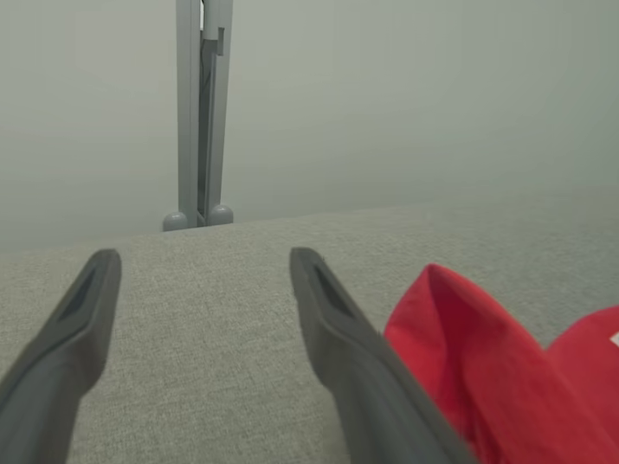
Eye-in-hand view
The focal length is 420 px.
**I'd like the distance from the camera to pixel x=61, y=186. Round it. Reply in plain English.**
Relative to the camera, pixel x=61, y=186 sits at a depth of 54 cm.

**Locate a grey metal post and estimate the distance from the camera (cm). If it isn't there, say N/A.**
x=199, y=65, 56 cm

